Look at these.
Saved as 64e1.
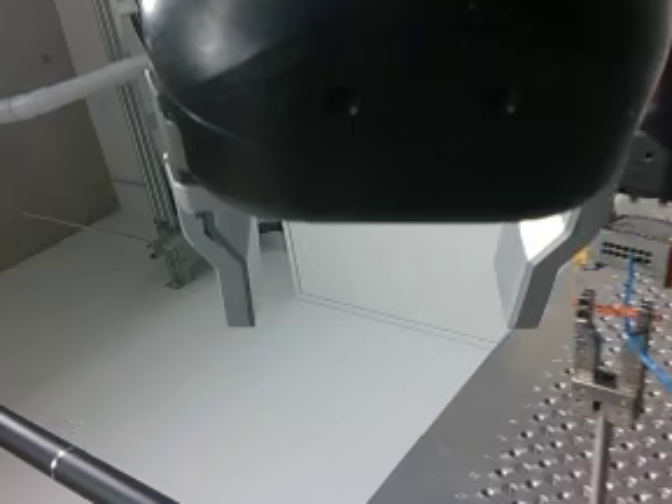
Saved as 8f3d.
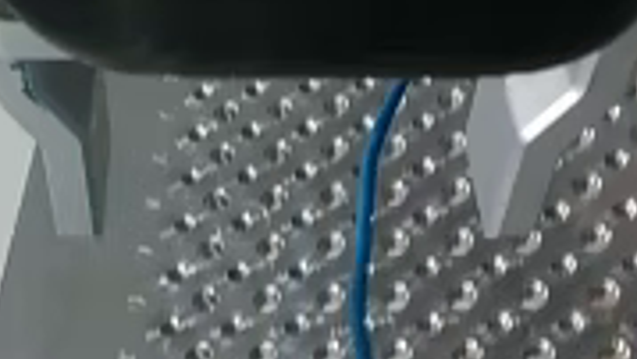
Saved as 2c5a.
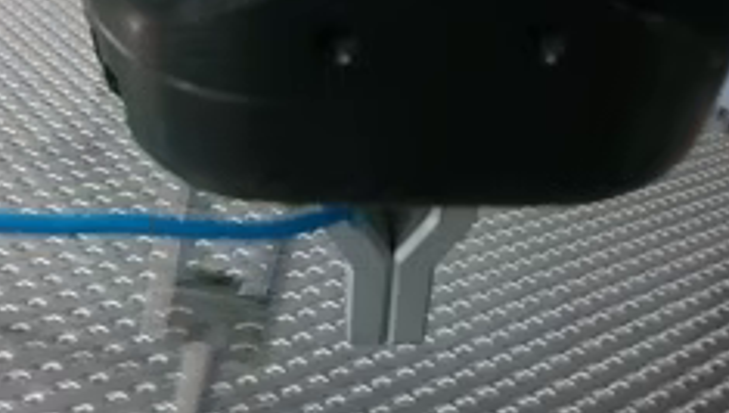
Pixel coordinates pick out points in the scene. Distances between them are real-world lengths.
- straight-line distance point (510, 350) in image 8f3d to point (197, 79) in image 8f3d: 0.5 ft
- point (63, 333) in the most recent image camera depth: 1.3 ft
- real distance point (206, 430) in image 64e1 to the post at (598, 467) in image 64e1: 4.4 ft
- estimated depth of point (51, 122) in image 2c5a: 1.9 ft
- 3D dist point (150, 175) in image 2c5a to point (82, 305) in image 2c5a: 0.4 ft
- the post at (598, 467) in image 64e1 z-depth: 1.2 ft
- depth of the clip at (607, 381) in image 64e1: 1.1 ft
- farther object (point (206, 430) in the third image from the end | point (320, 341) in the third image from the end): point (320, 341) in the third image from the end
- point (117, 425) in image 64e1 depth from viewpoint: 5.4 ft
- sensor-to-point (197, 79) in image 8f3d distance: 1.3 ft
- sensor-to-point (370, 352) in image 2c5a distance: 1.5 ft
